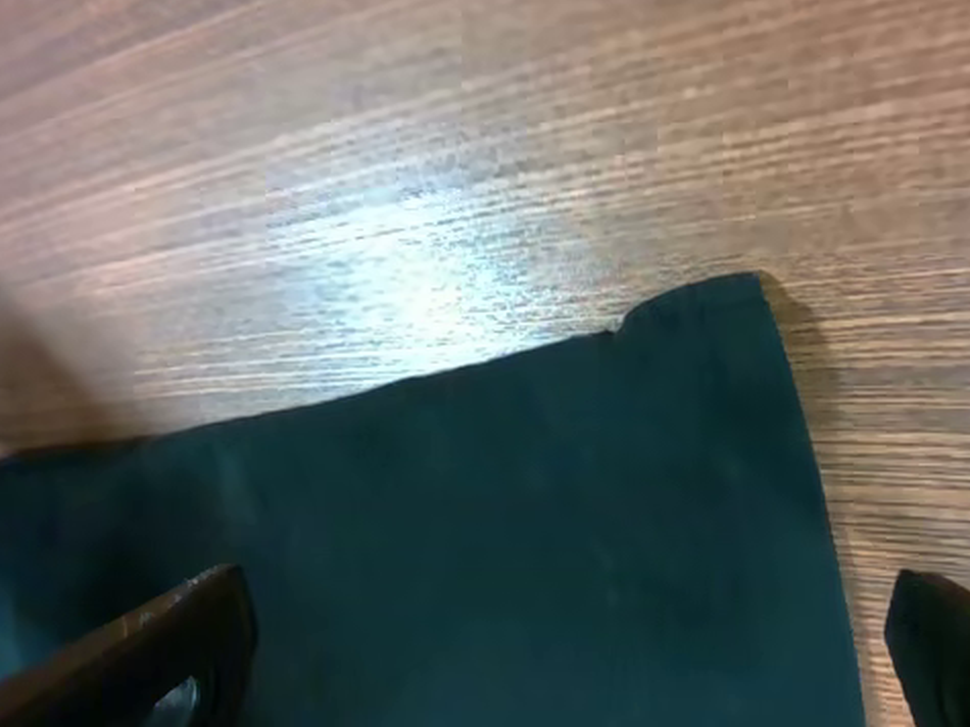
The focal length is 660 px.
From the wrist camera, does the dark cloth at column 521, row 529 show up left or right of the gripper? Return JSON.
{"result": "left"}
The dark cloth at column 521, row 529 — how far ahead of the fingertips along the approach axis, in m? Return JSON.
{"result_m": 0.078}
